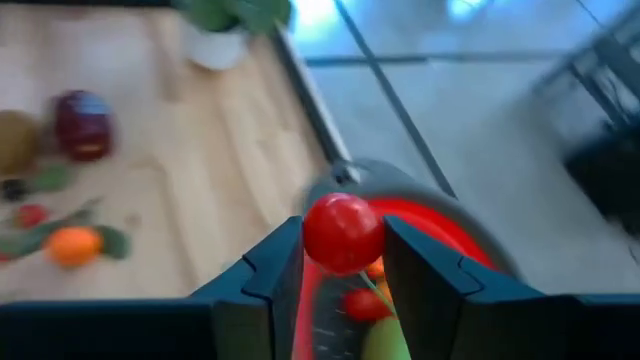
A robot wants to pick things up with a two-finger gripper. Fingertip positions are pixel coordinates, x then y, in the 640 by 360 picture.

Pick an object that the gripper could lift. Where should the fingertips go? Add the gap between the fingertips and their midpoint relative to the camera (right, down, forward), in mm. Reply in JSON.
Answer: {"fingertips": [[49, 273], [106, 230]], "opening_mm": 62, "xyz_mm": [-250, 75, 339]}

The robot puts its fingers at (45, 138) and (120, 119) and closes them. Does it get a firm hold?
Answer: Yes

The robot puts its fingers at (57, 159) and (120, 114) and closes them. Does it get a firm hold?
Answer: Yes

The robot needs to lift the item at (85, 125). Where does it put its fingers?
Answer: [[46, 136], [118, 118]]

